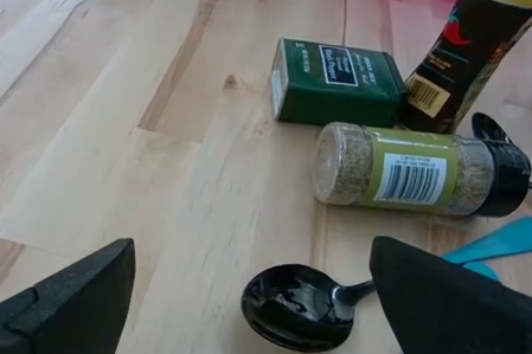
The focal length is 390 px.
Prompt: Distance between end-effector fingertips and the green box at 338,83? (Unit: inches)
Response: 7 in

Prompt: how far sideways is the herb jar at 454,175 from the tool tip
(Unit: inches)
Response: 4 in right

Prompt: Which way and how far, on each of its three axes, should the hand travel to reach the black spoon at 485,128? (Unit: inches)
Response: 7 in right, 0 in up and 6 in forward

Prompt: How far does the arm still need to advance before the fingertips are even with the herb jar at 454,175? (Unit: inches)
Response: 4 in

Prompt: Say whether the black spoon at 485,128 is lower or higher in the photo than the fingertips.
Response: higher

